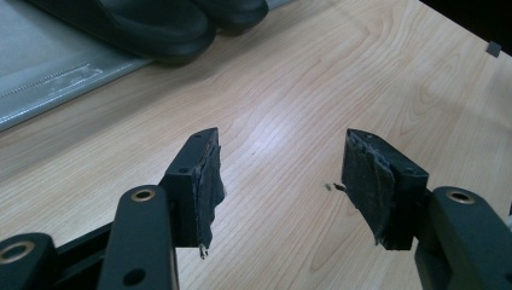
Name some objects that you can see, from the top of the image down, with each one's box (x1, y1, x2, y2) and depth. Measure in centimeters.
black shoe: [27, 0, 216, 63], 23.7 cm
grey mat: [0, 0, 151, 132], 23.0 cm

